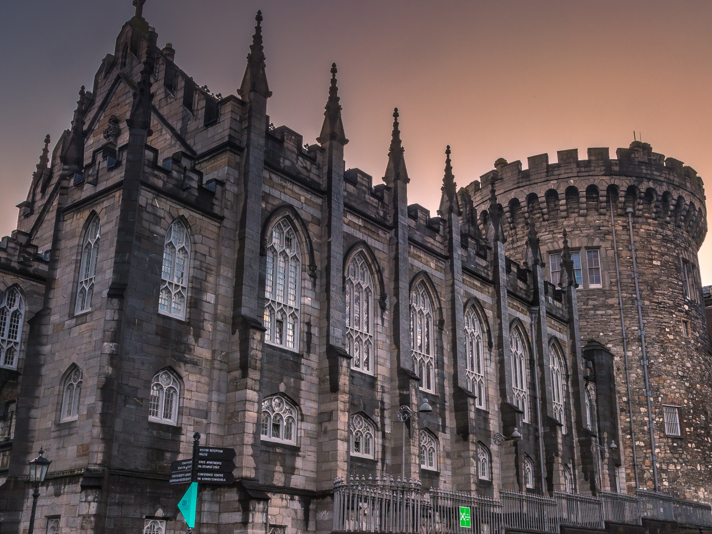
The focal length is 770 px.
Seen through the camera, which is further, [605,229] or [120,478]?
[605,229]

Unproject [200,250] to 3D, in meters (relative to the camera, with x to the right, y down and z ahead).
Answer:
(-4.37, -0.44, 21.72)

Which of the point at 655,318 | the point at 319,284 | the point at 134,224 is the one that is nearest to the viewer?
the point at 134,224

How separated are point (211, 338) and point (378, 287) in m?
8.08

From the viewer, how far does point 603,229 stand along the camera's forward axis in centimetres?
4324

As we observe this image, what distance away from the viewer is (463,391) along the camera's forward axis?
29295mm

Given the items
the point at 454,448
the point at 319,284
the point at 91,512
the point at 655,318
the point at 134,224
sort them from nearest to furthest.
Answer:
1. the point at 91,512
2. the point at 134,224
3. the point at 319,284
4. the point at 454,448
5. the point at 655,318

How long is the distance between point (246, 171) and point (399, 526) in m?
11.0

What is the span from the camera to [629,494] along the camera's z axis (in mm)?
37318

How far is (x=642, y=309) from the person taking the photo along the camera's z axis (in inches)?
1627

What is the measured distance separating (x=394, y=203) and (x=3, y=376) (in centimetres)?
1462

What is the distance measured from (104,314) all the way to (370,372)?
32.3ft

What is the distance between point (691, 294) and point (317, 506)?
30.8 meters

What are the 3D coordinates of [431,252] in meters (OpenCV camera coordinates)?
(3.08, -0.57, 31.00)

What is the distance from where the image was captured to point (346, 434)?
2281 centimetres

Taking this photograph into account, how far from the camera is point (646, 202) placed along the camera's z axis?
1708 inches

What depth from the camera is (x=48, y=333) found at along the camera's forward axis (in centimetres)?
2100

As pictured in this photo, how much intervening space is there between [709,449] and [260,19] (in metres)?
32.2

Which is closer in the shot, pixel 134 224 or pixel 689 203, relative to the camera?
pixel 134 224

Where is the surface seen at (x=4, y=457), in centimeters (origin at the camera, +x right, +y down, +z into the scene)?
(-977, 532, 2147)

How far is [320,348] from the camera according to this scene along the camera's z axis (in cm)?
2383

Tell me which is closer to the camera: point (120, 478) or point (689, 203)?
point (120, 478)

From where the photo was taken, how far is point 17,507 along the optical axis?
1885 centimetres
